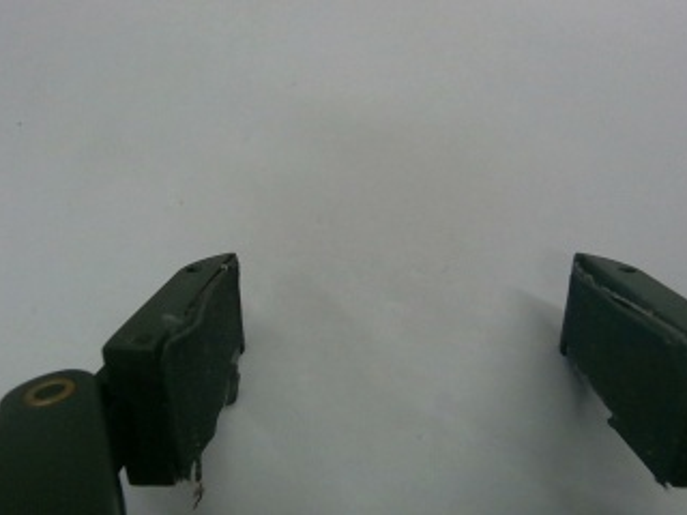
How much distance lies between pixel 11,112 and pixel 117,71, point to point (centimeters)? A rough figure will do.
3
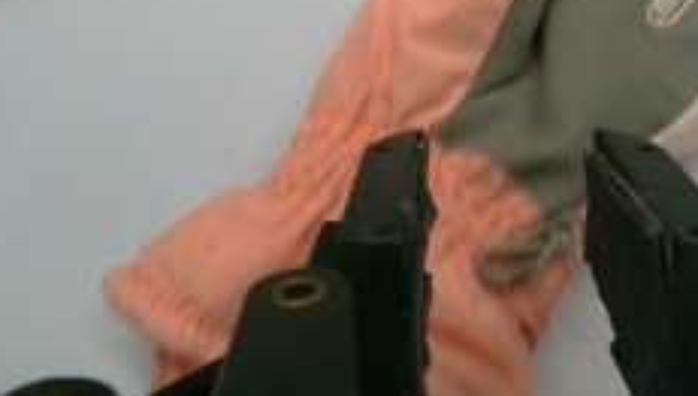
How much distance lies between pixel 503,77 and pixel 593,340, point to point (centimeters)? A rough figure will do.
8
